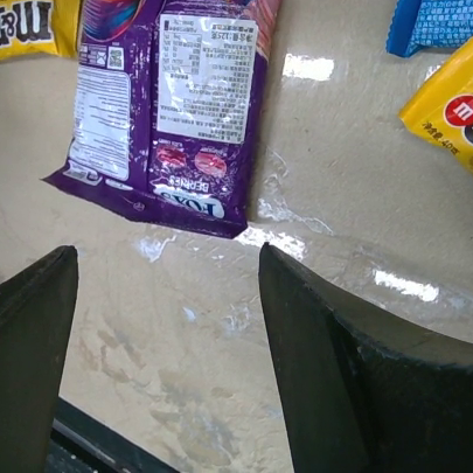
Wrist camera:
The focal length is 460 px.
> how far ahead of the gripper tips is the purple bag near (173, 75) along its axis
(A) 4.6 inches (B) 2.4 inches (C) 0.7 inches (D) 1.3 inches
A
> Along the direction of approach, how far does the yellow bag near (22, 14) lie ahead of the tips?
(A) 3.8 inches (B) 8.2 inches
B
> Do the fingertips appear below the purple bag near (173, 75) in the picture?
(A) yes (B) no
A
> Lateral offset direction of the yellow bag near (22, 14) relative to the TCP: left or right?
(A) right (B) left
B
